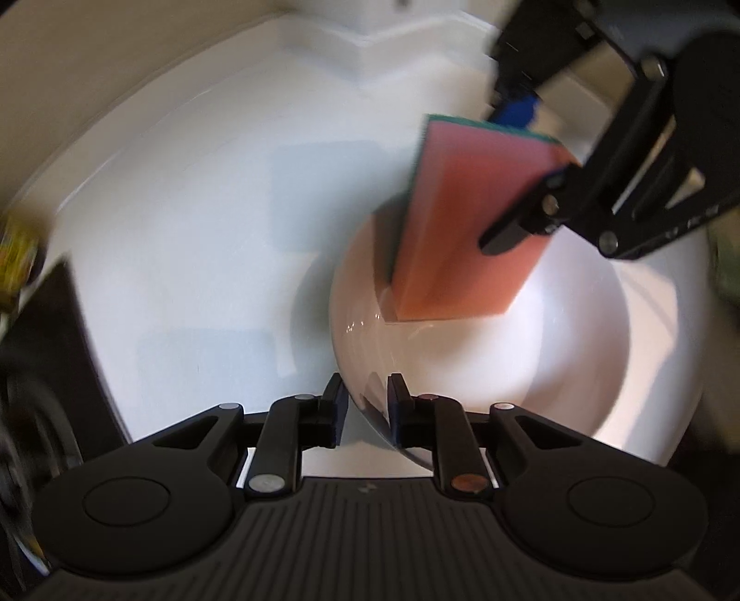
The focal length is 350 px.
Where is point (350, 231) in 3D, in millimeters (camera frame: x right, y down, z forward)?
(-14, -46, 222)

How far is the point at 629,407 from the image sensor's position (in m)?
0.173

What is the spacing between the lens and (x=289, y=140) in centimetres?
25.5

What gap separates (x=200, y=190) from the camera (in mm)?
239

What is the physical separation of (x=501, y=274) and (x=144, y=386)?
0.227 meters

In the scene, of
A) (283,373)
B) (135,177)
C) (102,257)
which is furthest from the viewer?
(135,177)

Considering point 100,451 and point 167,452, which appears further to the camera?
point 100,451

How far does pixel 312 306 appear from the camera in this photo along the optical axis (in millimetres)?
204

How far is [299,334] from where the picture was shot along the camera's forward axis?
0.648 ft

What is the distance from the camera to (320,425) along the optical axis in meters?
0.096

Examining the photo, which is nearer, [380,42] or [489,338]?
[489,338]

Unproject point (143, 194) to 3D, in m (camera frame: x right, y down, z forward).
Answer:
(-0.197, -0.093, 0.241)

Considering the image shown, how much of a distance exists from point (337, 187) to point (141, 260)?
0.158m

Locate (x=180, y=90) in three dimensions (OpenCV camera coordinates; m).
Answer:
(-0.193, -0.215, 0.263)

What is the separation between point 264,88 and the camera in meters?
0.284

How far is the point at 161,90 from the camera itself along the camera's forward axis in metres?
0.247

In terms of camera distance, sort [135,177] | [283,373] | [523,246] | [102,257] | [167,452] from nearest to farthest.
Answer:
[167,452]
[523,246]
[283,373]
[102,257]
[135,177]

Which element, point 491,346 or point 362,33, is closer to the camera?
point 491,346

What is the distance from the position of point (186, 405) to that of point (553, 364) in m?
0.221

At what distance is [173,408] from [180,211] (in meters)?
0.147

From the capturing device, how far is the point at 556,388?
0.177 m

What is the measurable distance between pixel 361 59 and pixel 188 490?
38.1 cm

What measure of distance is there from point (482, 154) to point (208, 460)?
0.138 meters
